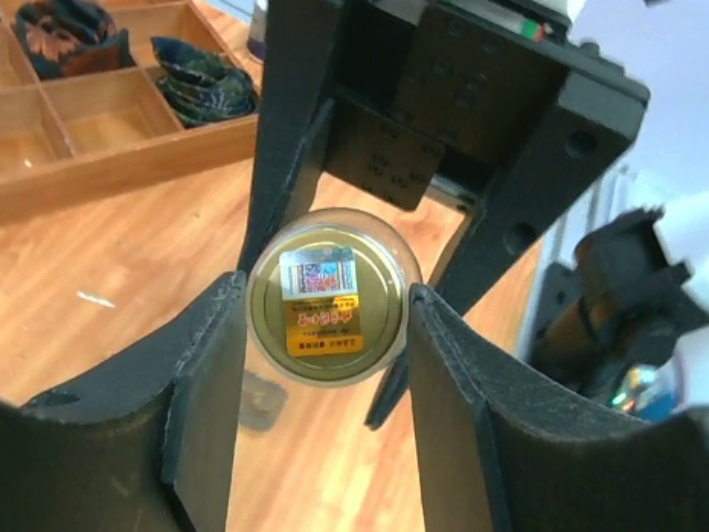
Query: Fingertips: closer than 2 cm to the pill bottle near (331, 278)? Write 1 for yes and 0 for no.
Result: 1
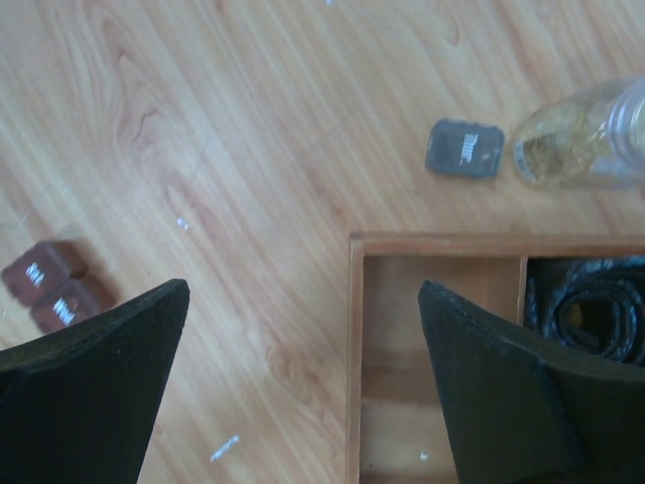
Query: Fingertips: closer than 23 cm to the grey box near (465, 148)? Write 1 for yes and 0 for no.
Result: 1
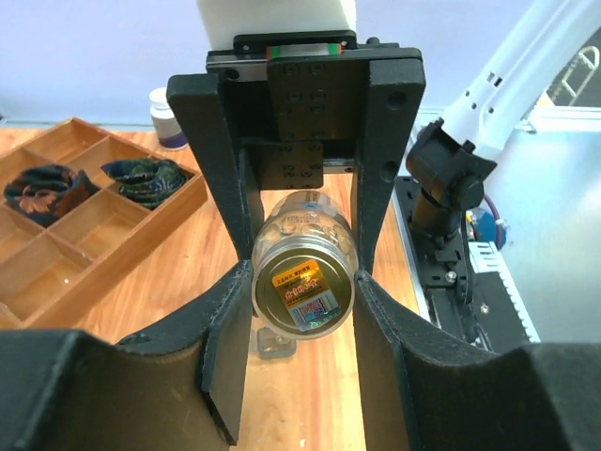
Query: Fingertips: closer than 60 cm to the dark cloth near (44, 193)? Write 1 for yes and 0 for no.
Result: 1
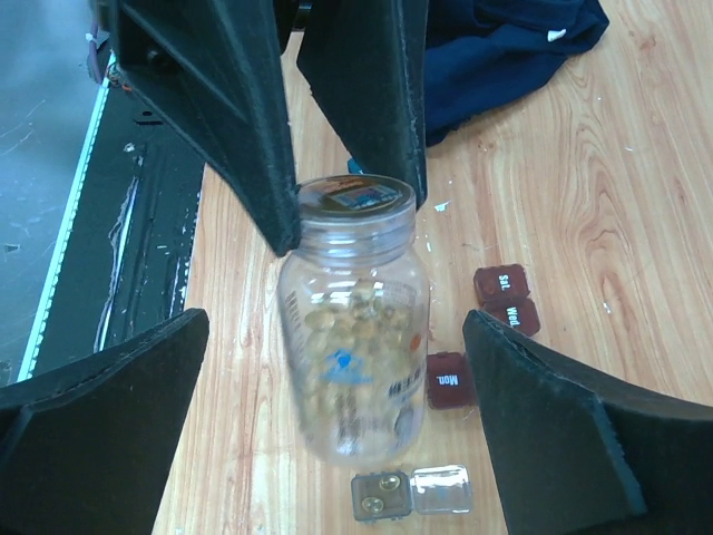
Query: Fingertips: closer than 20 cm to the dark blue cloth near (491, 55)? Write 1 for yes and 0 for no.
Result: 0
